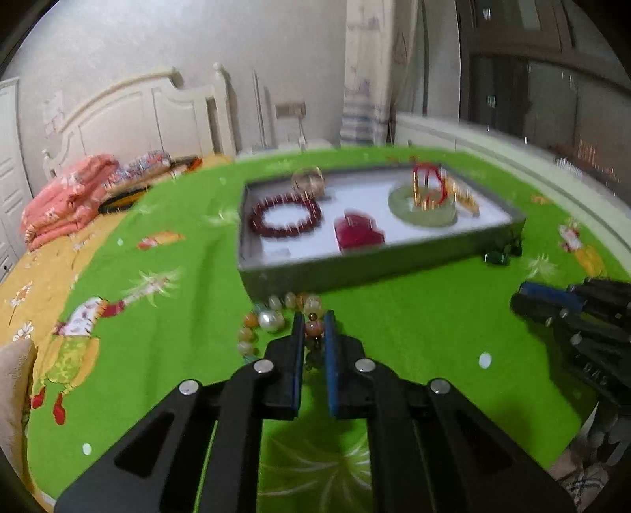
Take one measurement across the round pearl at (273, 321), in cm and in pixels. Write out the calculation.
Real size ~ 1.6 cm
Edges: (258, 321), (284, 321)
Size in the image = 284 - 258 = 26 px
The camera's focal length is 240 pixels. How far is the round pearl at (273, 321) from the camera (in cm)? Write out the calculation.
Depth = focal length * real size / size in the image = 240 * 1.6 / 26 = 14.8 cm
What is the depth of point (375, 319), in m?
0.15
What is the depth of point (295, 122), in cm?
128.0
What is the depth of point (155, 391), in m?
0.11
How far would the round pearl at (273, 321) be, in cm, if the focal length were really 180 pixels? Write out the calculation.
Depth = focal length * real size / size in the image = 180 * 1.6 / 26 = 11.1 cm
